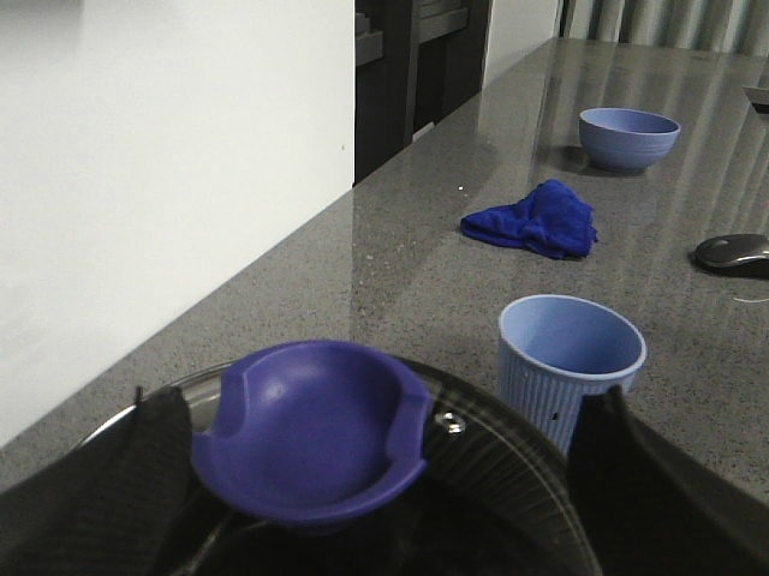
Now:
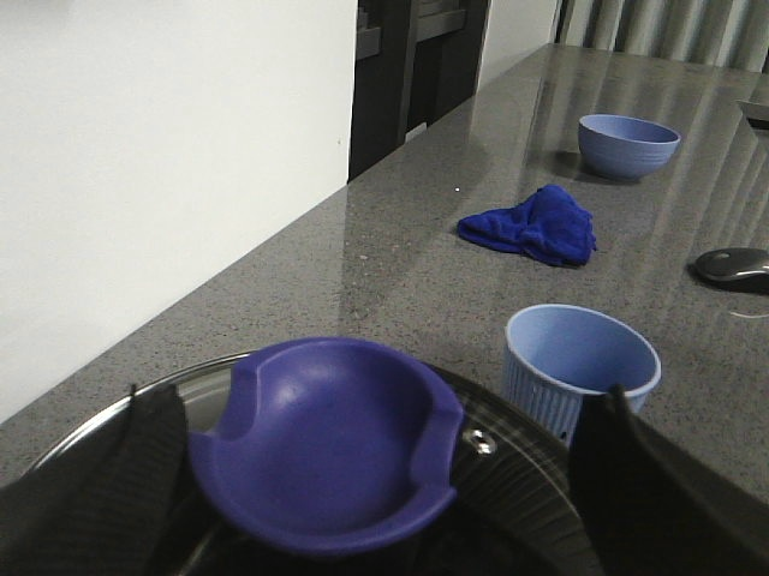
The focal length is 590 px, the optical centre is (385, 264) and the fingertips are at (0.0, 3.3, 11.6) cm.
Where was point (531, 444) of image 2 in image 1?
[499, 422]
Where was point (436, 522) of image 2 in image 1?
[411, 489]
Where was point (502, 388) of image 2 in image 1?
[498, 375]
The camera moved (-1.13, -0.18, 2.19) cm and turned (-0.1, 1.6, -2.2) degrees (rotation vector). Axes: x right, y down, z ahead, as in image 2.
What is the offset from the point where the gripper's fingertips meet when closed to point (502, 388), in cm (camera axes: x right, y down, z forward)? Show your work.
Match in image 1: (498, 375)
Lens distortion: small
Without the rotation = (498, 375) rotated by (0.1, -1.6, 2.2) degrees = (477, 377)
Disparity in x = 477 - 502 = -25 px
Pixels from centre = 477 - 385 = 92 px
Depth = (focal length · move right - pixels from centre · move ahead) / disparity = (590 · (-1.13) - 92 · 2.19) / (-25) = (-666.7 - 201.48) / (-25) = -868.18 / (-25) = 34.7 cm
Right of the camera = (x - centre x) · depth / focal length = (502 - 385) · 34.7 / 590 = 6.9 cm
Down from the camera = (y - centre y) · depth / focal length = (388 - 264) · 34.7 / 590 = 7.3 cm
Offset = (right, down, depth) - fingertips = (6.9, 7.3, 34.7) - (0.0, 3.3, 11.6) = (6.9, 4.0, 23.1) cm
Between the fingers? no
